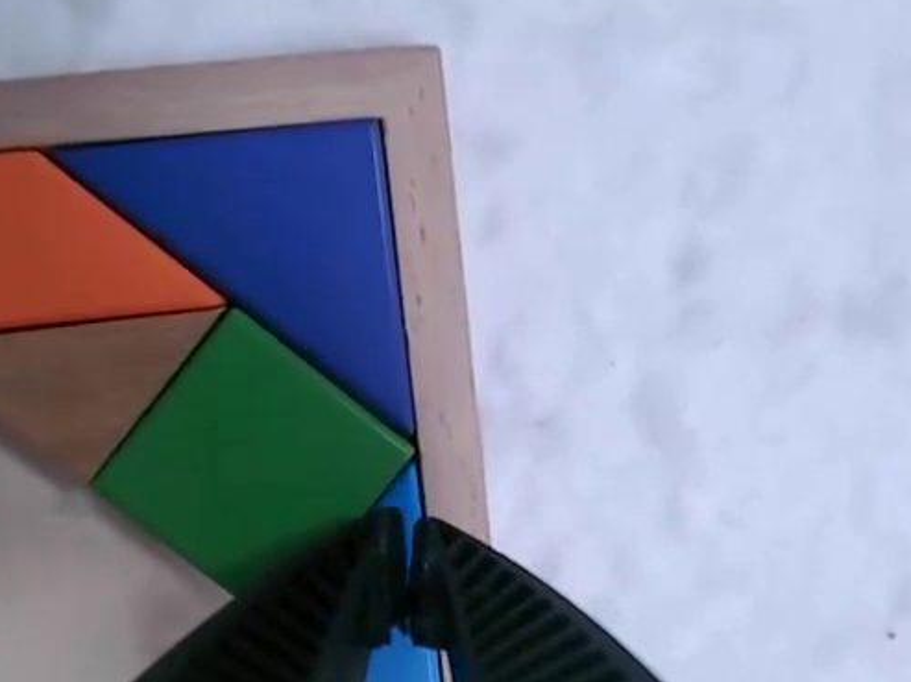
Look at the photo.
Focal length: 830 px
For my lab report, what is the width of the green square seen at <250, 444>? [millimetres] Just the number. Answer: 33
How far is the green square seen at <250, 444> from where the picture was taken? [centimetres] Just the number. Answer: 13.2
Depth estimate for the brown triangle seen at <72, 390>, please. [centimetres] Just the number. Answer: 12.9
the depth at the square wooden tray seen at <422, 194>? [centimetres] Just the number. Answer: 13.0
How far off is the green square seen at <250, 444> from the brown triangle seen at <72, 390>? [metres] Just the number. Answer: 0.028
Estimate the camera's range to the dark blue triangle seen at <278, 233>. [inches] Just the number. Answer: 5.1
